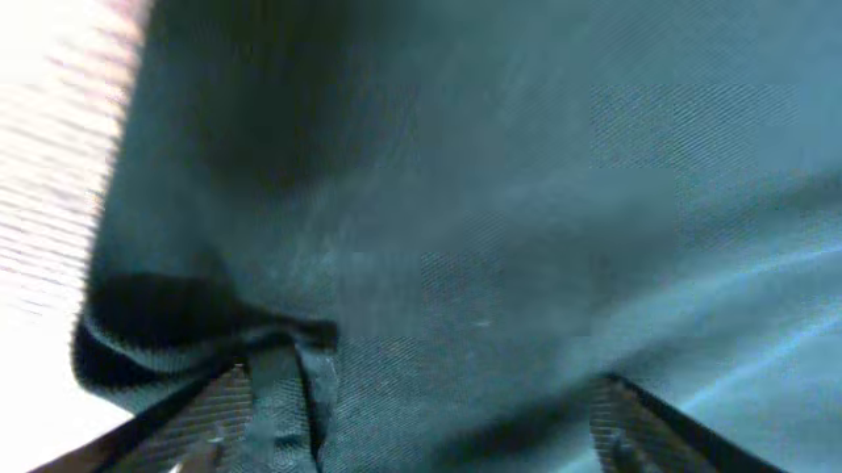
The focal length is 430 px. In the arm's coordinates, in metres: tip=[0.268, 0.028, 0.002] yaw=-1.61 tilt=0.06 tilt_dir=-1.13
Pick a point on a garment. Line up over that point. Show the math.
Garment: pixel (509, 188)
Going straight down, the gripper lands at: (416, 356)
Gap right in the picture ≈ 0.019 m
Gap up in the picture ≈ 0.043 m
Picture right, in the arm's axes = (cos(yaw), sin(yaw)) = (cos(-1.61), sin(-1.61)) = (-0.039, -0.999)
Picture up, in the arm's axes = (-sin(yaw), cos(yaw)) = (0.999, -0.039)
Move = gap right × picture right + gap up × picture up = 0.019 × (-0.039, -0.999) + 0.043 × (0.999, -0.039) = (0.042, -0.021) m
Goal = tip + move = (0.268, 0.028) + (0.042, -0.021) = (0.310, 0.007) m
Distance to move = √(0.042² + (-0.021)²) = 0.047 m
Already lined up (within 0.02 m)? 0.047 ≥ 0.02, so no
